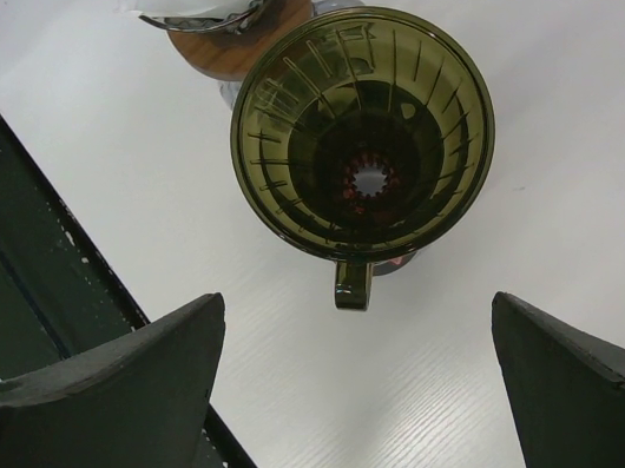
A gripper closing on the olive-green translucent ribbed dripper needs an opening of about 10.5 cm.
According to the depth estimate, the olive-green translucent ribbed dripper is 24.3 cm from the camera.
